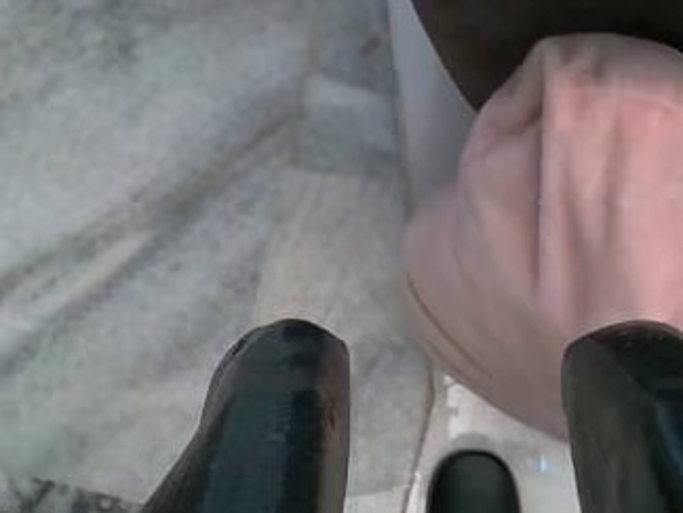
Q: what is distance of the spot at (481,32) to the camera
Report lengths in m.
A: 0.389m
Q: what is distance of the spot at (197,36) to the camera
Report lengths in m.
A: 0.704m
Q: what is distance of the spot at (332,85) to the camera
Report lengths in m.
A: 0.685m
